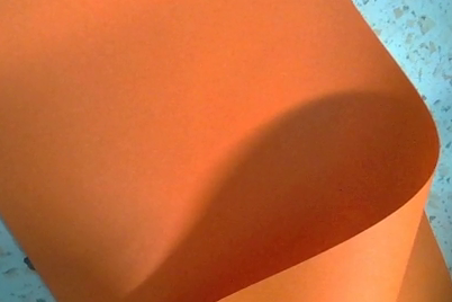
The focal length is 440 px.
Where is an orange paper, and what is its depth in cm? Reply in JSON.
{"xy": [182, 118], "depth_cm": 9.9}
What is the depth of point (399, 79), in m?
0.11
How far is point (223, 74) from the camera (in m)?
0.10
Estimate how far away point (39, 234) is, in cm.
9.2
